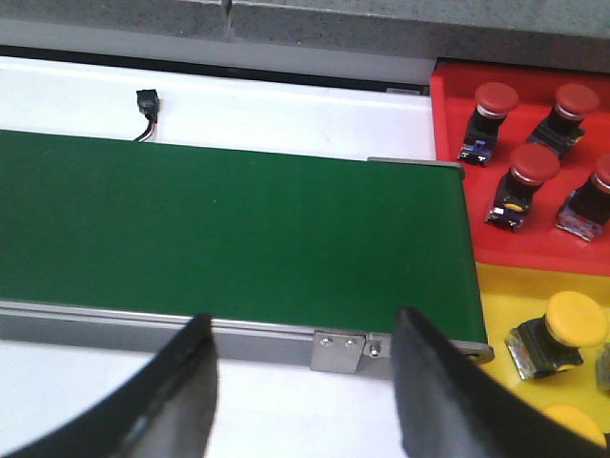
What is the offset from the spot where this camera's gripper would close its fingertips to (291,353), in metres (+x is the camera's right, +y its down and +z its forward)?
(-0.011, 0.063, 0.212)

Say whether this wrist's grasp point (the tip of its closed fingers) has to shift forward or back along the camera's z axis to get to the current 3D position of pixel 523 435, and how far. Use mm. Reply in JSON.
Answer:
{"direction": "back", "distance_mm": 52}

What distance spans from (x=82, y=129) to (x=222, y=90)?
0.153 meters

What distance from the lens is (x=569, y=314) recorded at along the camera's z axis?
0.297 metres

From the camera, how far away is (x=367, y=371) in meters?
0.345

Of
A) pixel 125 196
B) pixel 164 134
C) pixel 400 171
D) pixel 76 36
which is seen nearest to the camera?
pixel 125 196

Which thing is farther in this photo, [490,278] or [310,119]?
[310,119]

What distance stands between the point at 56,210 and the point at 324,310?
206 millimetres

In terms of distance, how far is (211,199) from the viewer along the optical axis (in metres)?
0.352

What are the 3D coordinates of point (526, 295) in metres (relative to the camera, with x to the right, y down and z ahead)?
(0.183, 0.063, 0.385)

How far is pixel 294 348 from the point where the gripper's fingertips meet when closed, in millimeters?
210

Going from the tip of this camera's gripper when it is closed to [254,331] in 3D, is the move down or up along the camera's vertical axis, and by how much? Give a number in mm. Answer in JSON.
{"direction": "down", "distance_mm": 41}

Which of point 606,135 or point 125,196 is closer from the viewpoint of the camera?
point 125,196

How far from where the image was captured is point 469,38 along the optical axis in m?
0.464

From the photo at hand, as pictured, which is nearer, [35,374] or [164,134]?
[35,374]

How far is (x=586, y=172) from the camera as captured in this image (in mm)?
469

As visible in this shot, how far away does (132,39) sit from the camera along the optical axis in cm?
52.4

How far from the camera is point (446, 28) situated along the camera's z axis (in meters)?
0.459

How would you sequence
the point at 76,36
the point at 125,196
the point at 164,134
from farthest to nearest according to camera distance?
the point at 76,36, the point at 164,134, the point at 125,196

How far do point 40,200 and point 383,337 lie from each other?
10.35 inches

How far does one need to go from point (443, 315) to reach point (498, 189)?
167mm

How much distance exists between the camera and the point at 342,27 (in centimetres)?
47.0

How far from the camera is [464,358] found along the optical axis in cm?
8.8

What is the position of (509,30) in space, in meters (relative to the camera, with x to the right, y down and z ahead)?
(0.198, -0.179, 0.453)

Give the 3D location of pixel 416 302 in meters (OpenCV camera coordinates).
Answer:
(0.075, 0.056, 0.308)

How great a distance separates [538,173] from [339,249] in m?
0.172

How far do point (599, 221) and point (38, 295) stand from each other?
1.423ft
